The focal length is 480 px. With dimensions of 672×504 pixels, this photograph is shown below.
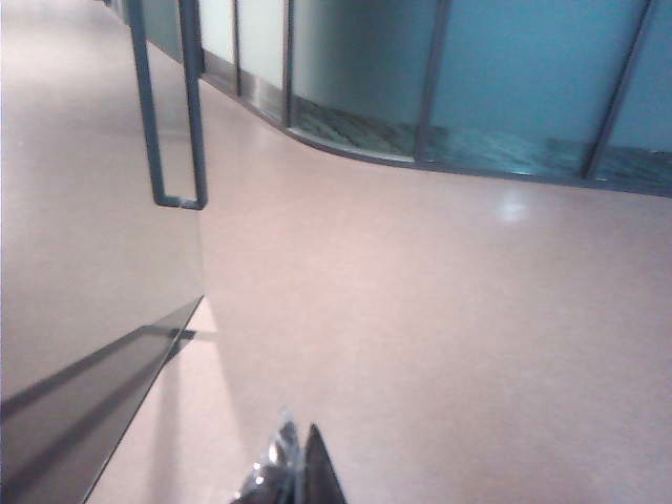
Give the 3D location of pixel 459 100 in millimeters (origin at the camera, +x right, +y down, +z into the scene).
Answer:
(609, -815, 2544)

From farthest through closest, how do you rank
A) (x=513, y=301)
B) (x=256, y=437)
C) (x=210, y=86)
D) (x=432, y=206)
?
(x=210, y=86)
(x=432, y=206)
(x=513, y=301)
(x=256, y=437)

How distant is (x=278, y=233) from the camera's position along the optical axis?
1928mm

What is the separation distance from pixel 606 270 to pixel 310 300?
3.905ft

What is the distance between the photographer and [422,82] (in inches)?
99.32

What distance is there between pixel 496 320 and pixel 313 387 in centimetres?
66.3

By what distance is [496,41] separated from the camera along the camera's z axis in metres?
2.37

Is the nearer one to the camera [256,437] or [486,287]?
[256,437]

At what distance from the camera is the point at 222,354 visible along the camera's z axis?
1.31 m

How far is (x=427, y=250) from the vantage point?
75.15 inches

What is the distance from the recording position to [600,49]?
232.6cm

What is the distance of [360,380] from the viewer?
4.127ft

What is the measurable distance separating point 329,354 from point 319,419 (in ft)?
0.77

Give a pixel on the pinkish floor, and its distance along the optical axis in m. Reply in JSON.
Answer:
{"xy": [441, 314], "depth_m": 1.547}

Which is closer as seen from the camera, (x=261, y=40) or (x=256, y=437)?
(x=256, y=437)

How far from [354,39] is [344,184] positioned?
0.78 m

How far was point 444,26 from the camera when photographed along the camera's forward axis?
236.0 cm

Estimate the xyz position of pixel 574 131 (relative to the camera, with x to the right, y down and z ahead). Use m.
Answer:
(1.229, -0.650, 2.562)
